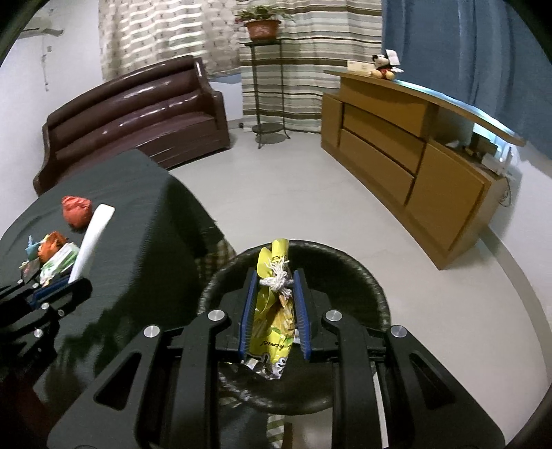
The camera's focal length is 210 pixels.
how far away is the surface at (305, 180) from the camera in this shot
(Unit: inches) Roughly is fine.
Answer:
52 in.
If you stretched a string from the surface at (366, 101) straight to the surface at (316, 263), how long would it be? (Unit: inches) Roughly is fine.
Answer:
39 in.
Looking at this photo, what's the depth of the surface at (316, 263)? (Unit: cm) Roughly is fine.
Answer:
32 cm.
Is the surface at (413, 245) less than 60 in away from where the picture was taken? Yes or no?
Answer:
Yes.
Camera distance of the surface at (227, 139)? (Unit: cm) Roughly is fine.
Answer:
169 cm.
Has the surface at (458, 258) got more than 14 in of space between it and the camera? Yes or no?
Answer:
Yes.
